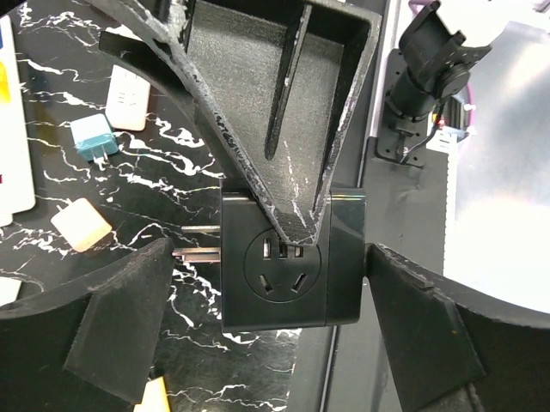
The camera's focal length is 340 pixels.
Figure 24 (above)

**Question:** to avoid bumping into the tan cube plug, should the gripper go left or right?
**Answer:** right

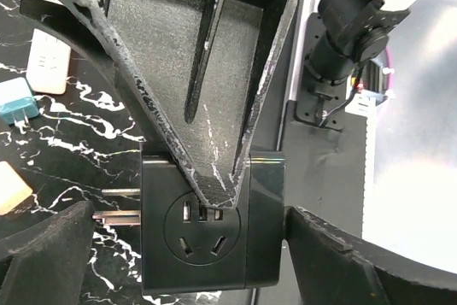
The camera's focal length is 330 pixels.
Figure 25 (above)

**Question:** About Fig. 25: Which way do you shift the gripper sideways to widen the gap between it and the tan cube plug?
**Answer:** right

